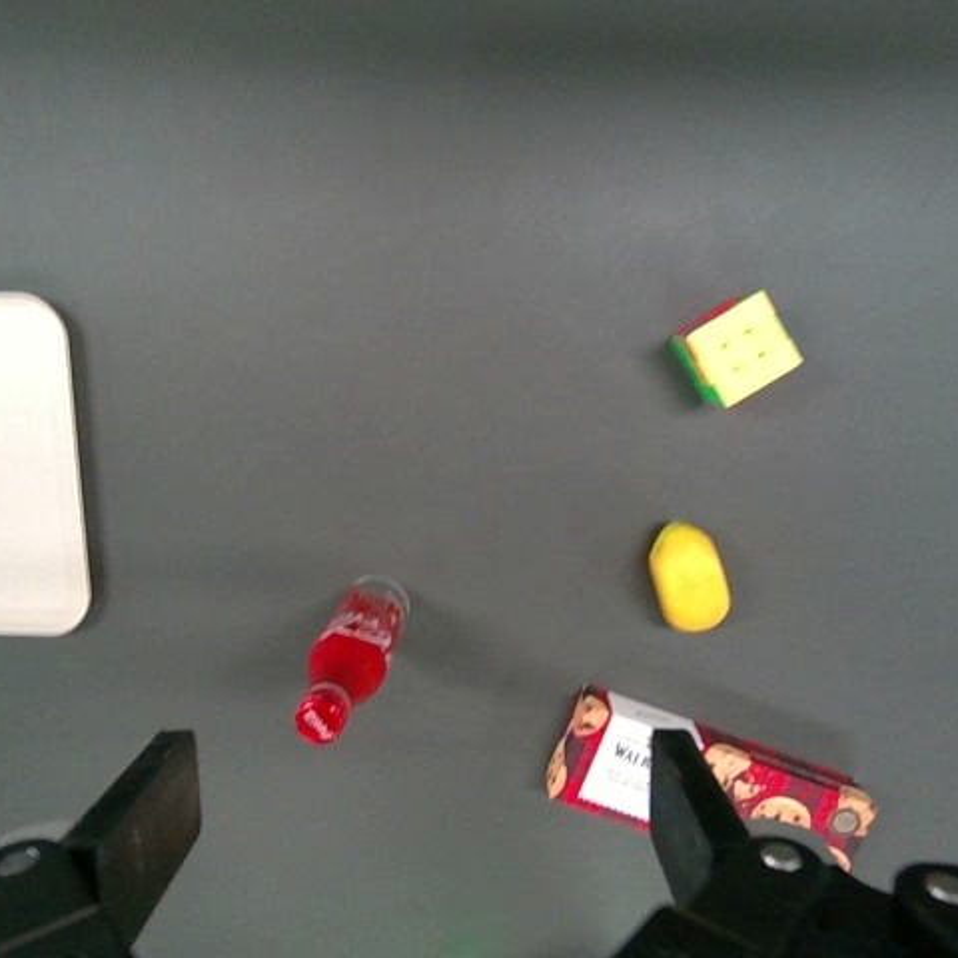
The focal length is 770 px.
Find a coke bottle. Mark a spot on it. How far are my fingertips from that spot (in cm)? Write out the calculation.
Where the fingertips would meet: pixel (416, 744), depth ≈ 15.5 cm
Coke bottle: pixel (350, 653), depth ≈ 48.7 cm
Ahead = object depth − fingertip depth = 48.7 − 15.5 = 33.2 cm
Right of the fingertips ≈ -6.3 cm
Down from the fingertips ≈ 5.7 cm
Distance = √(ahead² + right² + down²) = √(33.2² + (-6.3)² + 5.7²) = 34.3 cm
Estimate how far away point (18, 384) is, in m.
0.59
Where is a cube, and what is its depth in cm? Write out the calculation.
Position in the image: (731, 350)
Edge pixels: (692, 376), (781, 323)
Span in pixels = √((781 − 692)² + (376 − 323)²) = 104 px
True span ≈ 6.6 cm
Distance = focal length × true span / span in pixels = 770 × 6.6 / 104 = 48.9 cm
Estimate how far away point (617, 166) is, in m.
0.55
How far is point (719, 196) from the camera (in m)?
0.55
